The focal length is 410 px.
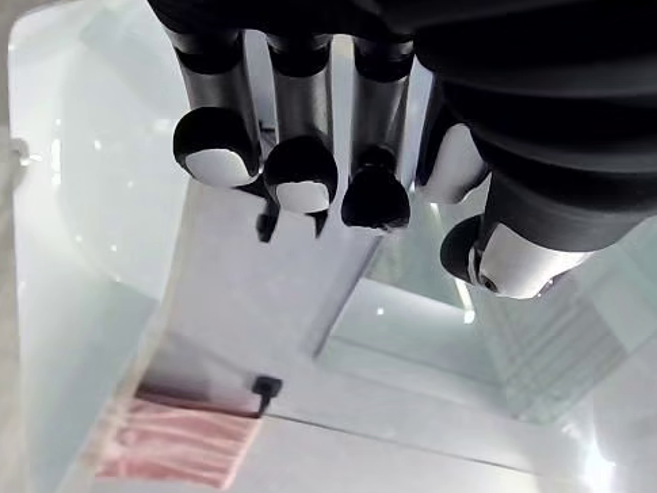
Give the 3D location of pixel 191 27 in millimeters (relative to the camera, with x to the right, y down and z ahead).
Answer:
(-27, -44, 82)

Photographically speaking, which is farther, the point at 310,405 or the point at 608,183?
the point at 310,405

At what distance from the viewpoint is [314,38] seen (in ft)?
0.30

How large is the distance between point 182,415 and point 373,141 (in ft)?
2.93

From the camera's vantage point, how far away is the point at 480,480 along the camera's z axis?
111.1 centimetres

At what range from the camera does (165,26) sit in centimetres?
8.6

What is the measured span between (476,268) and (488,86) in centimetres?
5.0

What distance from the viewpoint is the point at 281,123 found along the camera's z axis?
0.392 feet

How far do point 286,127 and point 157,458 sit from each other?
3.449ft

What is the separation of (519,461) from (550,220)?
1.25m

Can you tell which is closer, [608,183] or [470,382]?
[608,183]

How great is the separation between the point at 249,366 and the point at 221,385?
0.09m

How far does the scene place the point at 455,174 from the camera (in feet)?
0.34

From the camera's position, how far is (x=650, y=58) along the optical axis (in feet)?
0.14

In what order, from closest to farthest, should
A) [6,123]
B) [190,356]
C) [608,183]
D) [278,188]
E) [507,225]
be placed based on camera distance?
[608,183] → [507,225] → [278,188] → [6,123] → [190,356]

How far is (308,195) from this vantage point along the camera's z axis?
4.56 inches

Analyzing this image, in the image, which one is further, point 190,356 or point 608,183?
point 190,356

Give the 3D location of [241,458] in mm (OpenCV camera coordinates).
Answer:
(-197, 487, 946)

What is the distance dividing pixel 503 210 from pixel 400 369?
2.824 feet

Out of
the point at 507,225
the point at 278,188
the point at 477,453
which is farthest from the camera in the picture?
the point at 477,453

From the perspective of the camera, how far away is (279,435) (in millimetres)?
993

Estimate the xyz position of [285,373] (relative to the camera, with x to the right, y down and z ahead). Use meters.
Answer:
(-0.091, 0.273, 0.878)

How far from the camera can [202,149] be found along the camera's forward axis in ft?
0.33
